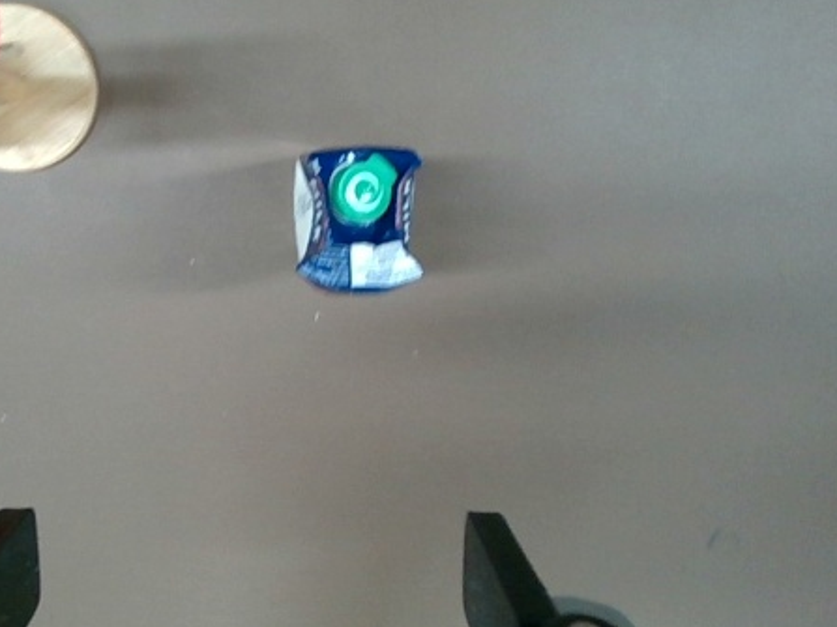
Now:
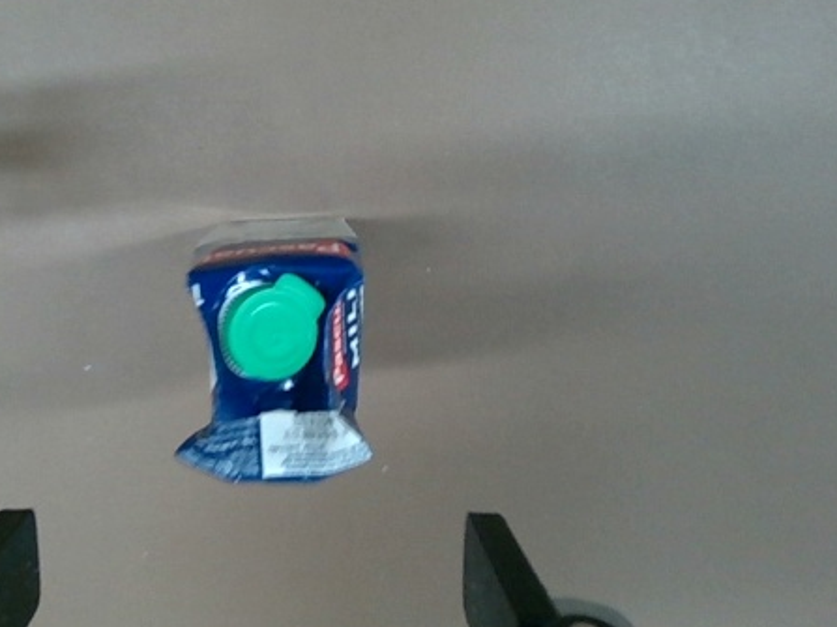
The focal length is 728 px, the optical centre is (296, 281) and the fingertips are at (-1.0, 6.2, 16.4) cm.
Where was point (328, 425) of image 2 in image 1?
[395, 252]
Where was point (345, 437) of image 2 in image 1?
[405, 260]
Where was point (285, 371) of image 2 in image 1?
[370, 217]
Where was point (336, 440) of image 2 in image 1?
[399, 263]
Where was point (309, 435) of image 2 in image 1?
[382, 260]
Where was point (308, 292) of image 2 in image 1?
[387, 168]
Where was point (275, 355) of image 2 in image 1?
[364, 207]
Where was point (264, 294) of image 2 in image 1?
[360, 167]
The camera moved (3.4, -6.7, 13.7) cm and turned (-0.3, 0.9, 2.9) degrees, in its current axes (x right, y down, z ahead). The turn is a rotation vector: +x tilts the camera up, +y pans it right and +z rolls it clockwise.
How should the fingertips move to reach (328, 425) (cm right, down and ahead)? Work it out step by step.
Same point in image 1: (395, 252)
Lens distortion: small
Without the rotation = (395, 252) rotated by (0.3, -0.9, -2.9) degrees = (382, 244)
Parallax in y = 244 − 425 = -181 px
Pixels from centre = 244 − 281 = -37 px
Depth = (focal length × move down − pixels from centre × move ahead) ÷ parallax = (728 × (-6.7) − (-37) × 13.7) ÷ (-181) = (-4877.6 − (-506.9)) ÷ (-181) = -4370.7 ÷ (-181) = 24.1 cm
Right of the camera = (x − centre x) × depth ÷ focal length = (328 − 296) × 24.1 ÷ 728 = 1.1 cm
Down from the camera = (y − centre y) × depth ÷ focal length = (425 − 281) × 24.1 ÷ 728 = 4.8 cm
From the fingertips = (right, down, depth) − fingertips = (1.1, 4.8, 24.1) − (-1.0, 6.2, 16.4) = (2.1, -1.4, 7.7) cm
Between the fingers? no
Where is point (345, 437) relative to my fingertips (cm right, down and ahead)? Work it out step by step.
Same point in image 1: (405, 260)
Lens distortion: small
Without the rotation = (405, 260) rotated by (0.3, -0.9, -2.9) degrees = (392, 251)
Parallax in y = 251 − 437 = -186 px
Pixels from centre = 251 − 281 = -30 px
Depth = (focal length × move down − pixels from centre × move ahead) ÷ parallax = (728 × (-6.7) − (-30) × 13.7) ÷ (-186) = (-4877.6 − (-411)) ÷ (-186) = -4466.6 ÷ (-186) = 24.0 cm
Right of the camera = (x − centre x) × depth ÷ focal length = (345 − 296) × 24.0 ÷ 728 = 1.6 cm
Down from the camera = (y − centre y) × depth ÷ focal length = (437 − 281) × 24.0 ÷ 728 = 5.1 cm
From the fingertips = (right, down, depth) − fingertips = (1.6, 5.1, 24.0) − (-1.0, 6.2, 16.4) = (2.6, -1.1, 7.6) cm
Between the fingers? no
